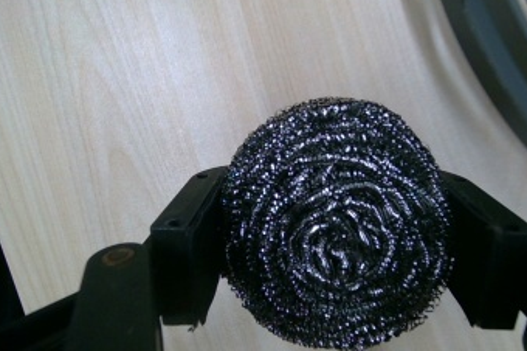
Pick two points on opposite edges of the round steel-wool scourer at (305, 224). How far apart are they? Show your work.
Physical size ≈ 5.1 cm
Edges: (225, 228), (446, 219)
Size in the image = √((446 - 225)² + (228 - 219)²) = 221 px
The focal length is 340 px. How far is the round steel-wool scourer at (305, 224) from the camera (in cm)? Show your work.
Distance from the camera = focal length · physical size / size in the image = 340 · 5.1 / 221 = 7.8 cm
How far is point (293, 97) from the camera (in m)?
0.15
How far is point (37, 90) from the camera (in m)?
0.16
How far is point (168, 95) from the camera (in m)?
0.16
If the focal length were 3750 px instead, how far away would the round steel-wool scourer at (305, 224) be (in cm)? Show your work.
Distance from the camera = focal length · physical size / size in the image = 3750 · 5.1 / 221 = 86.5 cm
